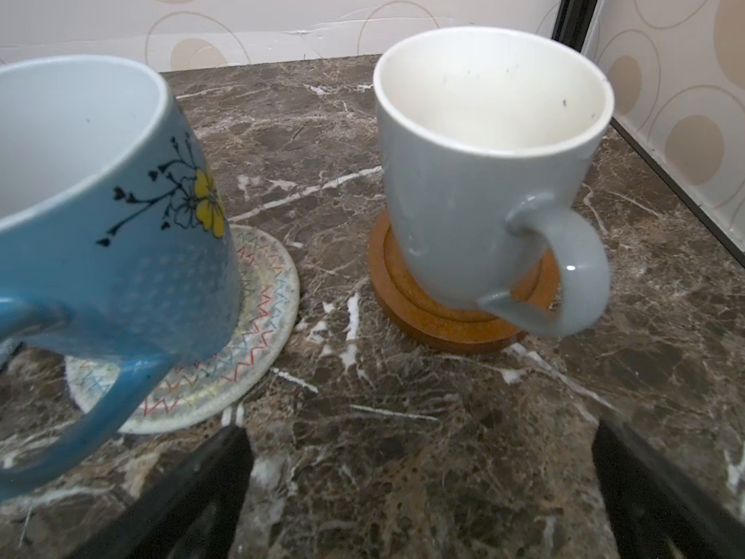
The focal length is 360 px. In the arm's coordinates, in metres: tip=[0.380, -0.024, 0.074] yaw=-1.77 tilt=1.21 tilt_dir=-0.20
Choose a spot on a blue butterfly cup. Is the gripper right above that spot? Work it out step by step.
Blue butterfly cup: at (73, 240)
Going straight down, the gripper lands at: (419, 490)
Offset right in the image ≈ -0.086 m
Offset up in the image ≈ 0.033 m
Image right, in the arm's axes = (cos(yaw), sin(yaw)) = (cos(-1.77), sin(-1.77)) = (-0.198, -0.980)
Image up, in the arm's axes = (-sin(yaw), cos(yaw)) = (0.980, -0.198)
Move = offset right * image right + offset up * image up = -0.086 * (-0.198, -0.980) + 0.033 * (0.980, -0.198) = (0.049, 0.078) m
Goal = tip + move = (0.380, -0.024) + (0.049, 0.078) = (0.429, 0.054) m
Distance to move = sqrt(0.049^2 + 0.078^2) = 0.092 m
Lined up (within 0.02 m)? 0.092 >= 0.02, so no
